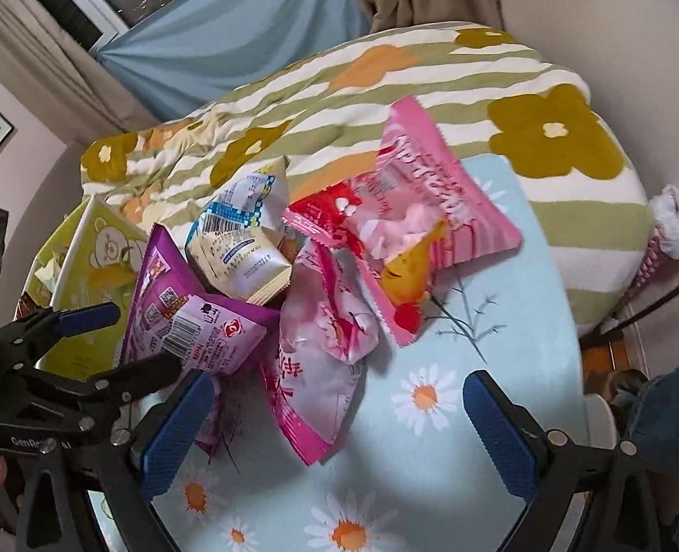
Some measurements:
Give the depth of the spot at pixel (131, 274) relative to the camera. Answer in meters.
0.287
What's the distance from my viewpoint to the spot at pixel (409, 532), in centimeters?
12.0
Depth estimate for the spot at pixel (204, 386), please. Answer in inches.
3.8
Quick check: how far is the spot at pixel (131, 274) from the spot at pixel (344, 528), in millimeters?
328
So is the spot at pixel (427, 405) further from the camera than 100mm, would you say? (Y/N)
Y
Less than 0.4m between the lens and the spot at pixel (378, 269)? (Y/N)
Y
